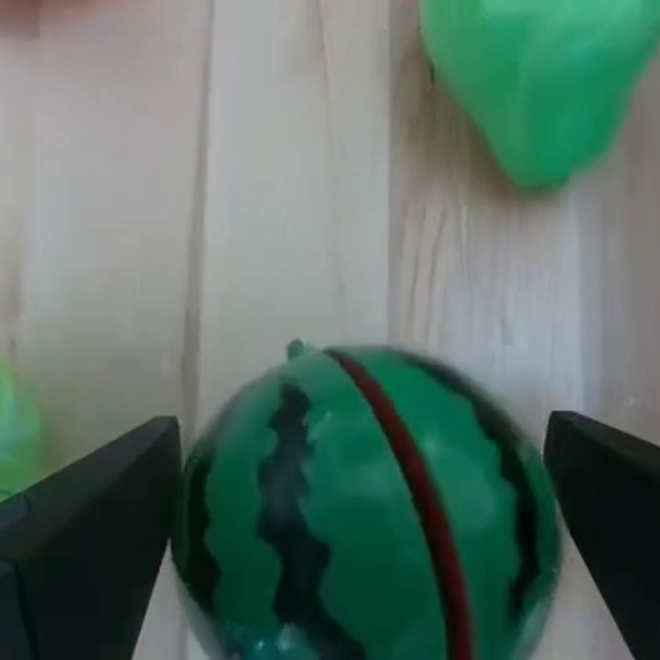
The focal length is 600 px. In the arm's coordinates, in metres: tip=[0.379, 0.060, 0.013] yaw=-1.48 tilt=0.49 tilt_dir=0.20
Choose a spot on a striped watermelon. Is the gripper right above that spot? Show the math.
Striped watermelon: pixel (360, 505)
Where the gripper would land: (366, 434)
Gap right in the picture ≈ -0.003 m
Gap up in the picture ≈ -0.008 m
Picture right, in the arm's axes = (cos(yaw), sin(yaw)) = (cos(-1.48), sin(-1.48)) = (0.091, -0.996)
Picture up, in the arm's axes = (-sin(yaw), cos(yaw)) = (0.996, 0.091)
Move = gap right · picture right + gap up · picture up = -0.003 · (0.091, -0.996) + (-0.008) · (0.996, 0.091) = (-0.008, 0.002) m
Goal = tip + move = (0.379, 0.060) + (-0.008, 0.002) = (0.371, 0.062) m
Length of the move = √((-0.008)² + 0.002²) = 0.008 m
Lined up (within 0.02 m)? 0.008 < 0.02, so yes
